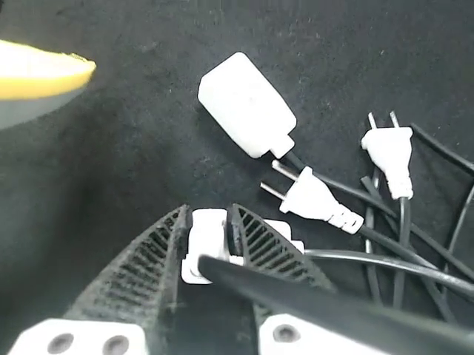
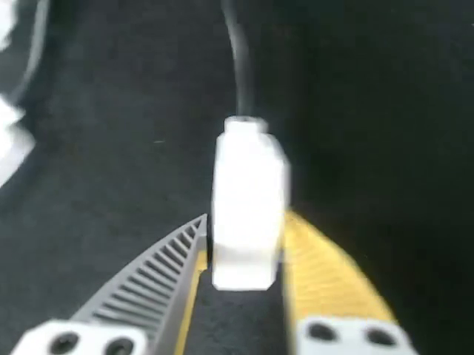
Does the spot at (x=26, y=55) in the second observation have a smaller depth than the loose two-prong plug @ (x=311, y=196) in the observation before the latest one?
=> Yes.
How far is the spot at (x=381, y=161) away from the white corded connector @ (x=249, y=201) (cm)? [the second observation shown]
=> 6
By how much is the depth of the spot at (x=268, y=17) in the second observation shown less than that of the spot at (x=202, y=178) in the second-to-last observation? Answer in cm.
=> 5
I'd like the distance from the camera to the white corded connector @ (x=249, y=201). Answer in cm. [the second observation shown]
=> 11
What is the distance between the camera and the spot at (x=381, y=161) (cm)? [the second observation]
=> 13
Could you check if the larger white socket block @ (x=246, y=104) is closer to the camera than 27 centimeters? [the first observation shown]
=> Yes.
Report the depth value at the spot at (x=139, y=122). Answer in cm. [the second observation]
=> 14
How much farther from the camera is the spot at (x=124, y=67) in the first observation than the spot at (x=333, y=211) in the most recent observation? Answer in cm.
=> 6
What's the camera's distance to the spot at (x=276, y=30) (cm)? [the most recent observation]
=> 13
